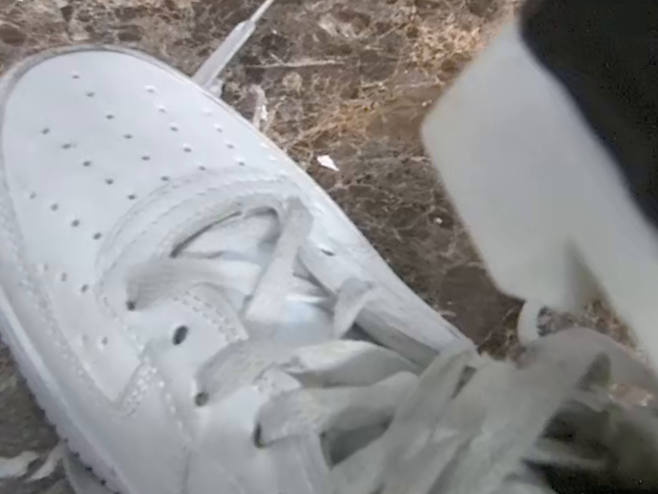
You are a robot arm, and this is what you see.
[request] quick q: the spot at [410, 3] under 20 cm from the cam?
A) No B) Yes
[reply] A
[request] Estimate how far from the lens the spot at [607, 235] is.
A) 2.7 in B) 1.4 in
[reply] A
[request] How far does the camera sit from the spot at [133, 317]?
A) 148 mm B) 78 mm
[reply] A
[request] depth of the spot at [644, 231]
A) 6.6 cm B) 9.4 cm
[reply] A
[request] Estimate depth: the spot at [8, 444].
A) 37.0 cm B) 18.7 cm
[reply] B
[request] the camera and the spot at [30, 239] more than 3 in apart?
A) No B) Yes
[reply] B
